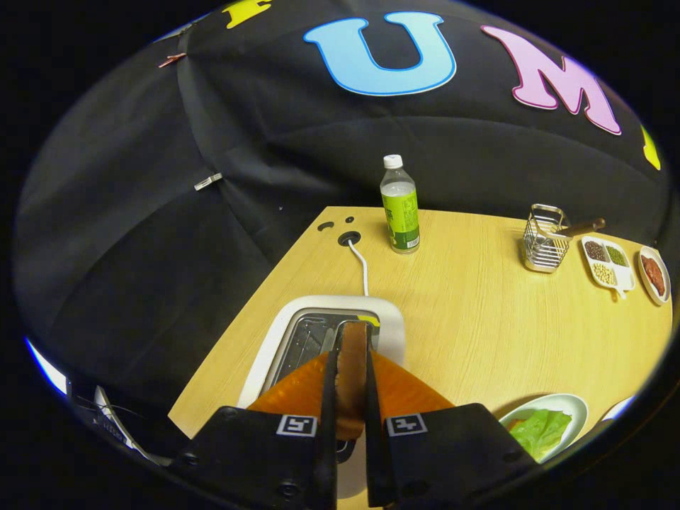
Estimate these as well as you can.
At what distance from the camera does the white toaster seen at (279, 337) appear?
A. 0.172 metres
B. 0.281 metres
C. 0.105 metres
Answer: A. 0.172 metres
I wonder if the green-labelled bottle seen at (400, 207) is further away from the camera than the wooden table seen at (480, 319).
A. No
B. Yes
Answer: B. Yes
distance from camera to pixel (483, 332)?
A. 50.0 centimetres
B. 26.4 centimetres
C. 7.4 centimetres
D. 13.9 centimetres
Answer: B. 26.4 centimetres
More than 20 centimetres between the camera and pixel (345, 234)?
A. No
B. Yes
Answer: B. Yes
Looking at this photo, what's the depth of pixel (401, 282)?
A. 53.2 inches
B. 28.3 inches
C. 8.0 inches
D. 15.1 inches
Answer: D. 15.1 inches
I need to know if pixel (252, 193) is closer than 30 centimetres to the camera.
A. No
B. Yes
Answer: A. No
